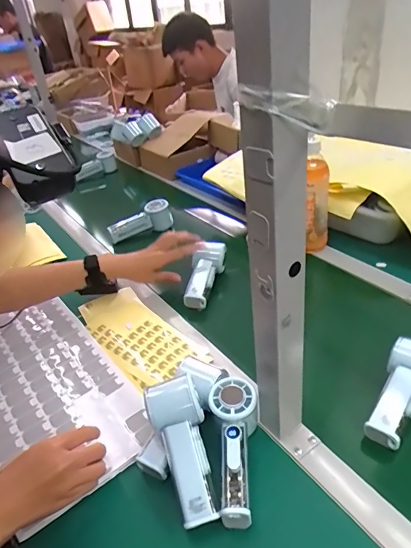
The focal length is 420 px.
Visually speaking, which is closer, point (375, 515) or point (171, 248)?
point (375, 515)

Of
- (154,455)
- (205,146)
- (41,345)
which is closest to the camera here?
(154,455)

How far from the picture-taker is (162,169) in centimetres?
147.7

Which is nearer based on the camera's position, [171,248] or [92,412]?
[92,412]

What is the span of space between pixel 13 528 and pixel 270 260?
36.5 cm

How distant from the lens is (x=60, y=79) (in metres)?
2.321

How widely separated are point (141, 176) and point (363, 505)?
1.311m

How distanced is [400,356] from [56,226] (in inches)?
39.90

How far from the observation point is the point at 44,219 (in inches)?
45.68

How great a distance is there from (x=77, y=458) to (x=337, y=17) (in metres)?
1.089

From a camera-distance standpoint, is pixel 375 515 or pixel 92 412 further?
pixel 92 412

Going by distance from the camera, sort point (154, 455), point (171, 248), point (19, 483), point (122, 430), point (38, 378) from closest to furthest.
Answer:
point (19, 483) → point (154, 455) → point (122, 430) → point (38, 378) → point (171, 248)

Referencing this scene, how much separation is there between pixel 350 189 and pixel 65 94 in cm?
197.9

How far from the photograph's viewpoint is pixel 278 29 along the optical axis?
266 millimetres

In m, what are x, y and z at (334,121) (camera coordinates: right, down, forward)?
(0.094, -0.111, 0.302)

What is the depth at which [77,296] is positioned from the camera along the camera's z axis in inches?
31.14

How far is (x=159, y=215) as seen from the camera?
3.363 feet

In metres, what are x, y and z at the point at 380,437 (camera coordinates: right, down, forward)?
(0.206, 0.193, 0.490)

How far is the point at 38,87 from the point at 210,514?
246.1 centimetres

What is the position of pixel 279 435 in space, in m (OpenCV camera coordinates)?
(0.090, 0.196, 0.505)

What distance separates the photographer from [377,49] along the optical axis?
0.945m

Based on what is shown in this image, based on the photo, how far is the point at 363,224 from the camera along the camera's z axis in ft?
2.710

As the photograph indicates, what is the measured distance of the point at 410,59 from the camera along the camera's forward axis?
944 millimetres
